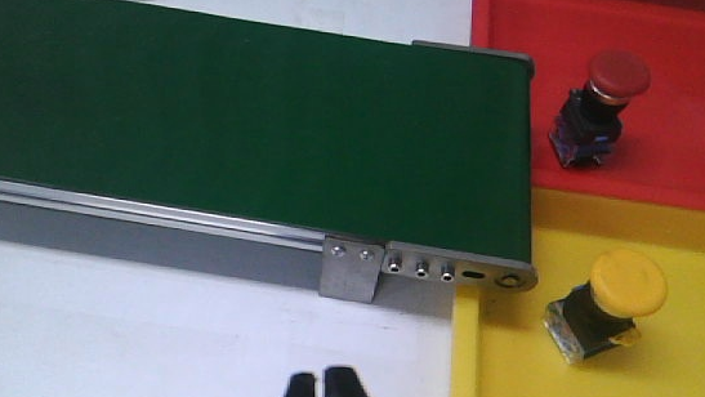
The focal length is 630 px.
- I want to know how far the red tray at (556, 7) is from the yellow button at (627, 281). In inches, please.
= 12.2
- Looking at the picture, what's the actual width of the yellow button at (627, 281) (inches)?
= 1.5
- What distance separates the red tray at (556, 7) from the camera (inches)?
= 21.2
- Report the depth value at the yellow button at (627, 281). In inches, please.
= 12.8
